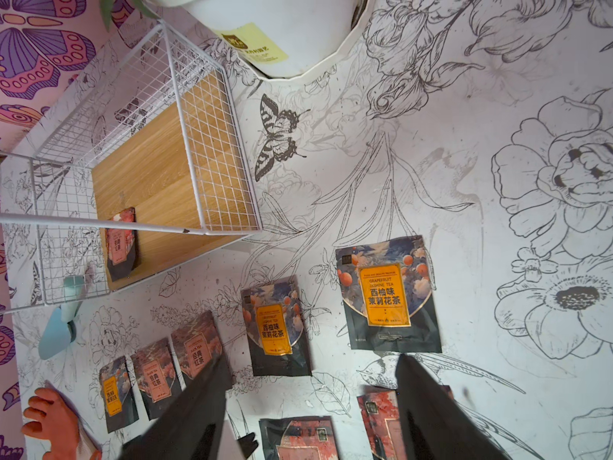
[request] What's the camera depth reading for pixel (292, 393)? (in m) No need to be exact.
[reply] 0.28 m
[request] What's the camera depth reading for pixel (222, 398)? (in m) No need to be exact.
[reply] 0.09 m
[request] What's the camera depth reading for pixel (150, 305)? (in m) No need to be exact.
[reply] 0.38 m
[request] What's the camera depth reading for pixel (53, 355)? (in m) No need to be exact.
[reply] 0.49 m
